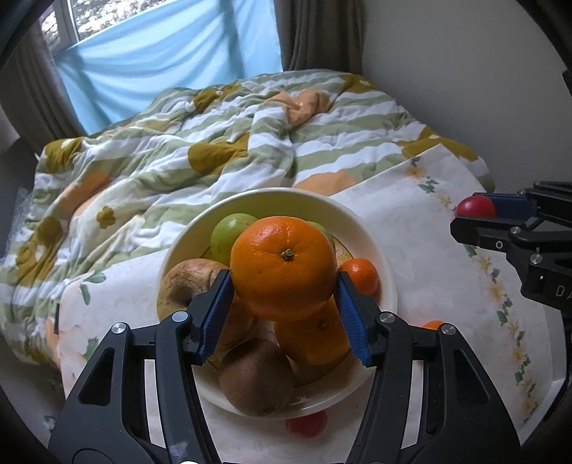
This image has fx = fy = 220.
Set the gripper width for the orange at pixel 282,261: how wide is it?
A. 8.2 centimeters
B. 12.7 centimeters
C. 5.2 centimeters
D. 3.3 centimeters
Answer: C. 5.2 centimeters
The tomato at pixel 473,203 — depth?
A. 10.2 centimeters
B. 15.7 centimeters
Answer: A. 10.2 centimeters
